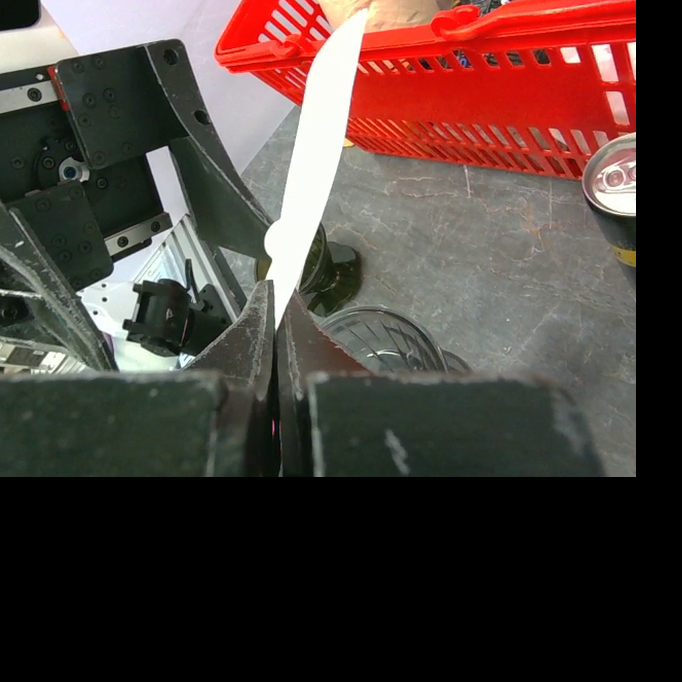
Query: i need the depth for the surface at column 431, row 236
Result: 493 mm
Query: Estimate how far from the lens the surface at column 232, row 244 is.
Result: 211 mm
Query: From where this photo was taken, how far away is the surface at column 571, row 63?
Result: 257 mm
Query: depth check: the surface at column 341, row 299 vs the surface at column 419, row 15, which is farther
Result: the surface at column 341, row 299
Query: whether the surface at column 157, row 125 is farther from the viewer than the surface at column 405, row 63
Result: no
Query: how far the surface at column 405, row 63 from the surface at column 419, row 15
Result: 156 mm
